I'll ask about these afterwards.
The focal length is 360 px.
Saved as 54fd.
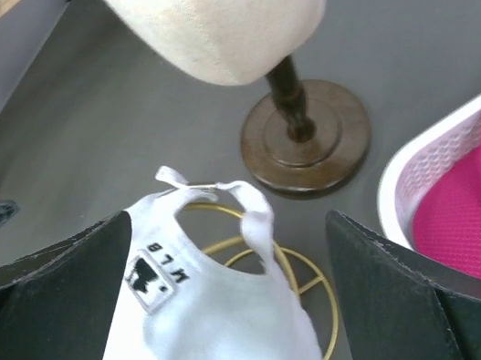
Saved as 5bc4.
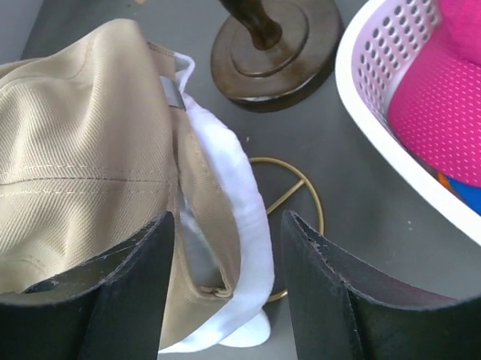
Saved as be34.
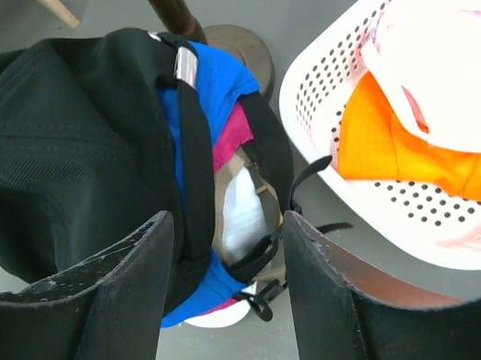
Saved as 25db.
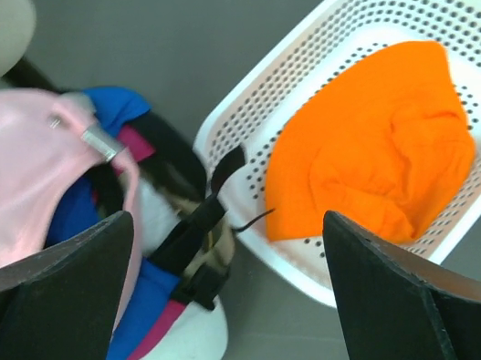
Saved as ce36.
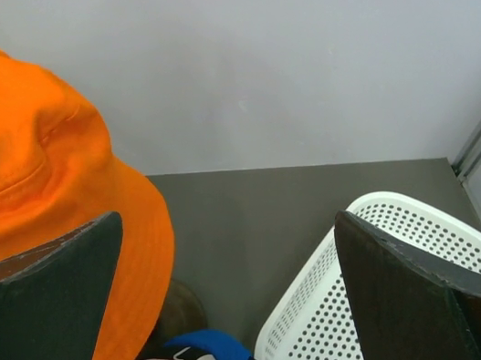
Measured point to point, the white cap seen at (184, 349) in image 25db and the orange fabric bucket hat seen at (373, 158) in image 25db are 272 mm apart.
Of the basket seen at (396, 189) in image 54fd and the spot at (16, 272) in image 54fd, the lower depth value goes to the spot at (16, 272) in image 54fd.
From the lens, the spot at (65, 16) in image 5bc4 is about 674 mm away.
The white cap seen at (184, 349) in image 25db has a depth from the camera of 309 mm.
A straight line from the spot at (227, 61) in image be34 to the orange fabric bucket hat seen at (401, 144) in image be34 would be 194 mm long.
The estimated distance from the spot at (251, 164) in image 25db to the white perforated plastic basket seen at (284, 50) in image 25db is 132 mm.
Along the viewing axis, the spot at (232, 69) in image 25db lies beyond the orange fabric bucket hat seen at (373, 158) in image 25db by 78 mm.
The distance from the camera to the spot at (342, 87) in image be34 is 395 mm.
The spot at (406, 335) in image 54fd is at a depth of 83 mm.
